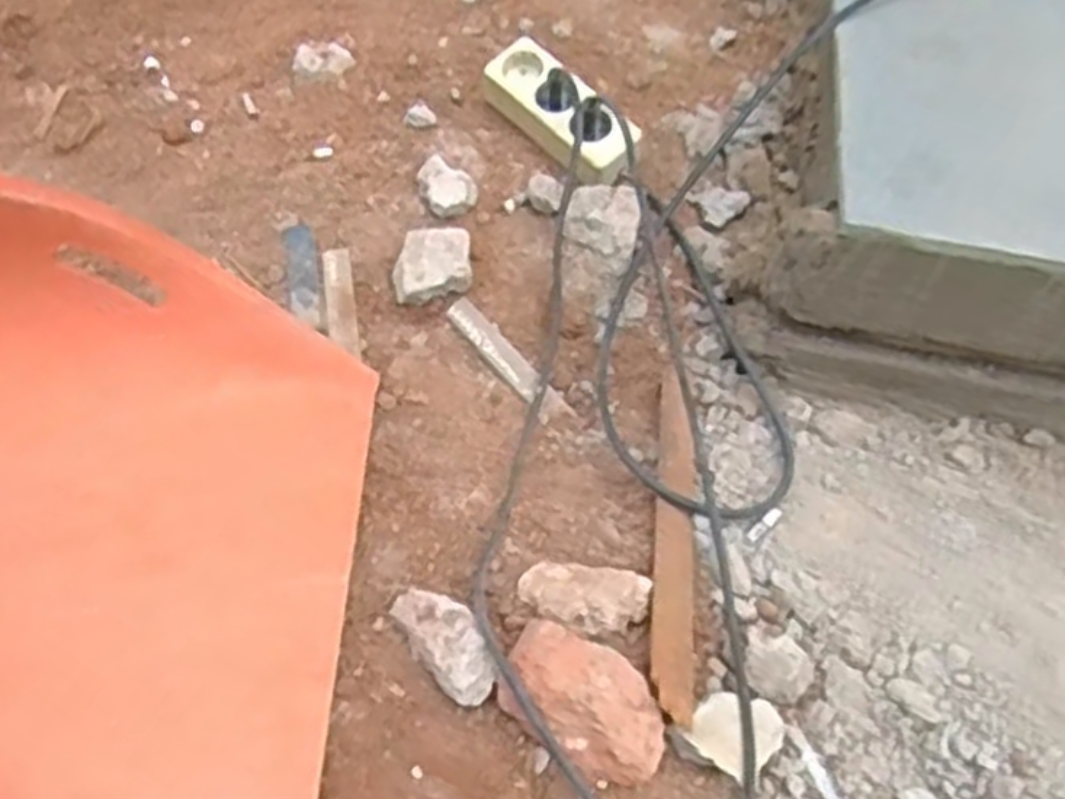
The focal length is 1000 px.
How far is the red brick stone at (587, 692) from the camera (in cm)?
63.1
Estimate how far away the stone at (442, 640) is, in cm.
66.4
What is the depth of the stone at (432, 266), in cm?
83.2
